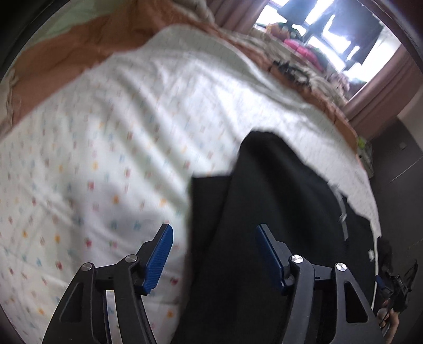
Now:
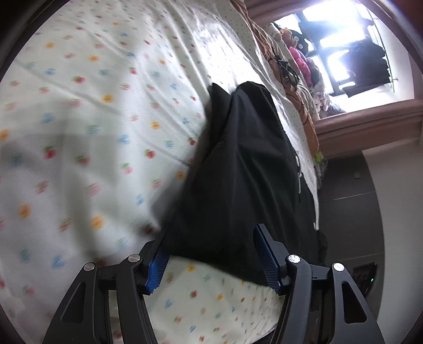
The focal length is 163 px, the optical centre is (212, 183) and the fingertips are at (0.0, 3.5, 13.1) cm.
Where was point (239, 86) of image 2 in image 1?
[241, 144]
